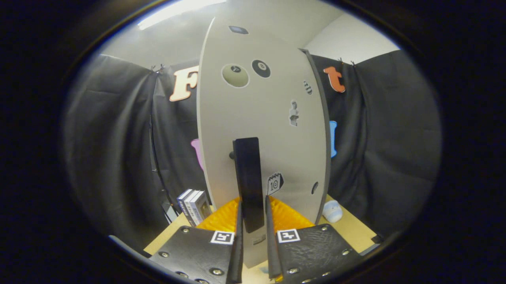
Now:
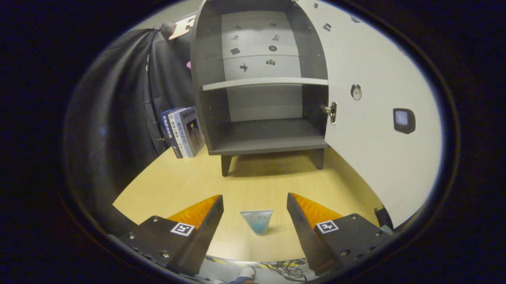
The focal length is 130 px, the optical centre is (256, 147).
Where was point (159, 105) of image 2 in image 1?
[167, 178]
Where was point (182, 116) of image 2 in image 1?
[197, 203]
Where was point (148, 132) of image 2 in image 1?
[157, 197]
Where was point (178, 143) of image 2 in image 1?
[194, 219]
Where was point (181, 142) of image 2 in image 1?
[196, 219]
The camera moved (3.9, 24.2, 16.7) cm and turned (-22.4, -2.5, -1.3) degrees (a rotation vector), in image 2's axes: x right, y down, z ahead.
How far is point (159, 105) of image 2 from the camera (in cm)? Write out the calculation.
Same point in image 1: (167, 178)
Lens distortion: too large to triangulate
Estimated depth ≈ 65.3 cm
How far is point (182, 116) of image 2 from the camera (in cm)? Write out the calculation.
Same point in image 1: (197, 203)
Lens distortion: too large to triangulate
Estimated depth ≈ 48.9 cm
